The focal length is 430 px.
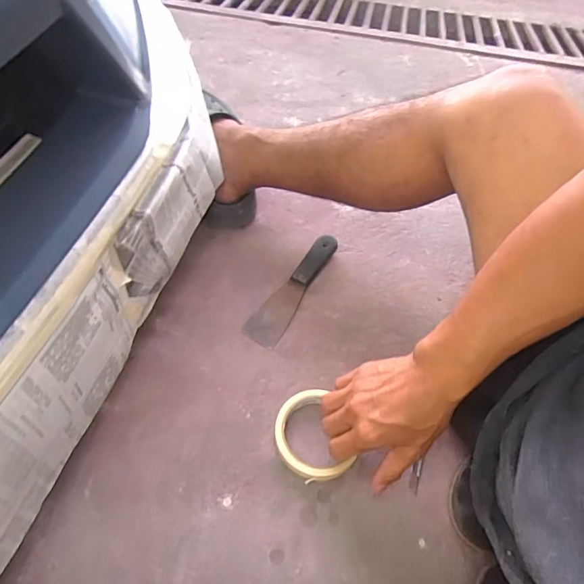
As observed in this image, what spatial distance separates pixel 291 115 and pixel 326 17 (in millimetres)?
626

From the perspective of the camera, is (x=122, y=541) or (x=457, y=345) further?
(x=122, y=541)

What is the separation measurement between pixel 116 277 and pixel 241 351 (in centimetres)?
18.6

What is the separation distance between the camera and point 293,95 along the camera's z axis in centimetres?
90.6

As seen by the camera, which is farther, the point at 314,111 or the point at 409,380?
the point at 314,111

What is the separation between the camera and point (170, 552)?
41.6cm

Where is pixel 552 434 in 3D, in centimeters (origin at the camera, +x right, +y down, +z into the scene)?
(19.3, 10.5, 32.0)

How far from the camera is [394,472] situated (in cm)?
41.4

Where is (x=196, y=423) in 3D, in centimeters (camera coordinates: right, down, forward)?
(-10.8, 14.8, 48.9)

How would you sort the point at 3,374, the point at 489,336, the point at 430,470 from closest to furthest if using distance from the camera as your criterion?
1. the point at 3,374
2. the point at 489,336
3. the point at 430,470

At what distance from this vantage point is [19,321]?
321 millimetres

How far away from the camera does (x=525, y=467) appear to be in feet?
1.057

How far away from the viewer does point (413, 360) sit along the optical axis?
1.316 ft

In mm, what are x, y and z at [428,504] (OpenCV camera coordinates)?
(141, 221, 449)

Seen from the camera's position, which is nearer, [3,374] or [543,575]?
[543,575]

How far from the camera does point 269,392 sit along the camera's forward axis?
0.518m

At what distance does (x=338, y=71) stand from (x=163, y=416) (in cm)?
83.4

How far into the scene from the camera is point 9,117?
383 mm

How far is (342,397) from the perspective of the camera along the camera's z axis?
1.431 ft

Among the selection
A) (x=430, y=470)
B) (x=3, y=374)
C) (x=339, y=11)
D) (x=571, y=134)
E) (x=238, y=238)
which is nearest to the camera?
(x=3, y=374)

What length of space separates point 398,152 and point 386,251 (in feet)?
0.634

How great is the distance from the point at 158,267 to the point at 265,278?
164 mm

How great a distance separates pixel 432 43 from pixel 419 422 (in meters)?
1.044
